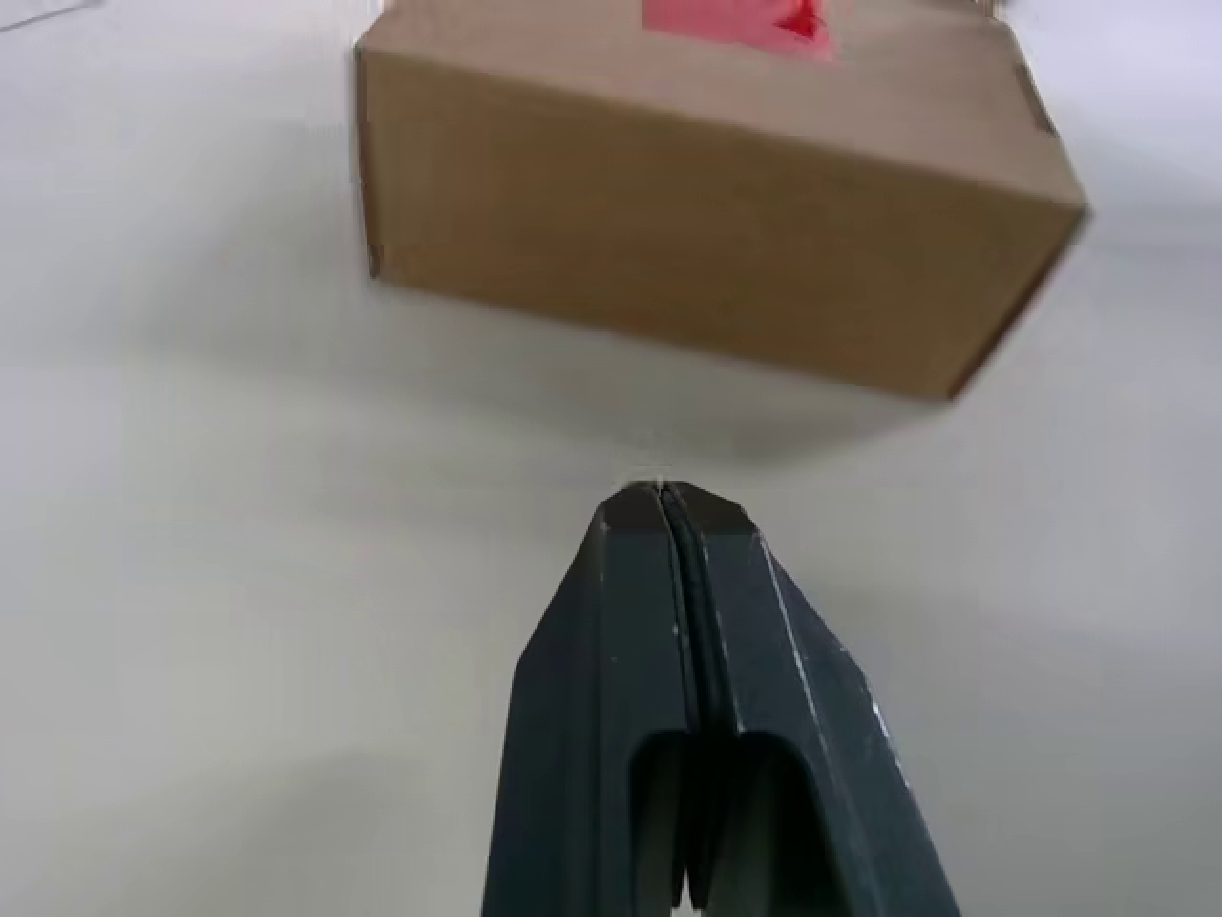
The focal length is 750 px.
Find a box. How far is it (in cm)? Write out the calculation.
Location: (842, 195)
Edge pixels: (365, 198), (1083, 198)
Span in the image = 1083 - 365 = 718 px
Real span ≈ 14.5 cm
Depth = focal length * real span / span in the image = 750 * 14.5 / 718 = 15.1 cm
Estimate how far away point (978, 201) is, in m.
0.141
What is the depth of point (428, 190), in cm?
15.9
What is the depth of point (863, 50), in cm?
16.7
